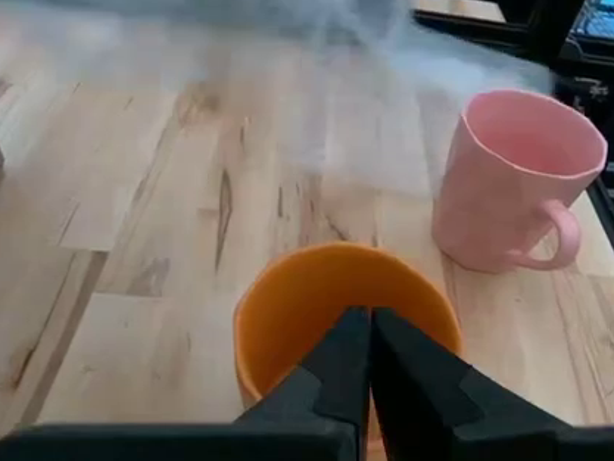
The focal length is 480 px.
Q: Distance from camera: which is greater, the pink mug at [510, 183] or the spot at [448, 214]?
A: the spot at [448, 214]
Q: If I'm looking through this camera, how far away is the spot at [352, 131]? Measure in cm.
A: about 43.1 centimeters
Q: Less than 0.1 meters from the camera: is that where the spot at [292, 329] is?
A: no
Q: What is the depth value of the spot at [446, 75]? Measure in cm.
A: about 51.9 centimeters
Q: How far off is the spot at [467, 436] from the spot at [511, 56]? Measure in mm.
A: about 599 millimeters
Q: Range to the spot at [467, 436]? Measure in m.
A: about 0.053 meters
